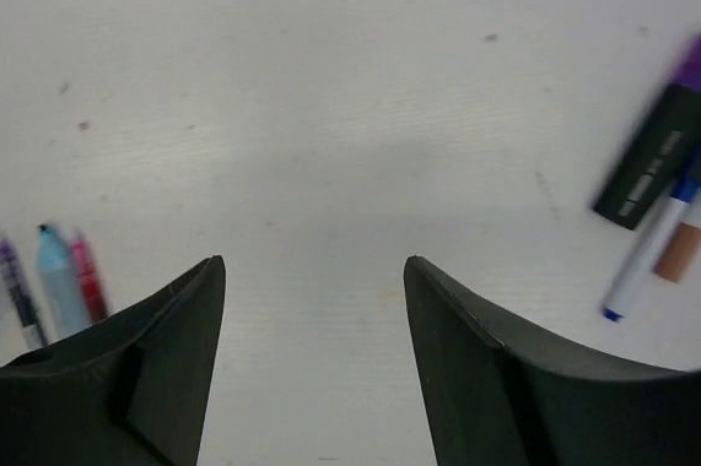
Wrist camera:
### Is the red pen less than 9 centimetres from the gripper's fingertips?
Options: Yes | No
No

### I need to line up with the purple-and-black marker located at x=661, y=147. How far sideways?
Options: right by 17.2 centimetres | left by 17.2 centimetres
right by 17.2 centimetres

### How much more must the gripper move forward for its fingers to be level with the purple-and-black marker located at x=661, y=147?
Options: 12.4 centimetres | 17.8 centimetres | 8.6 centimetres
8.6 centimetres

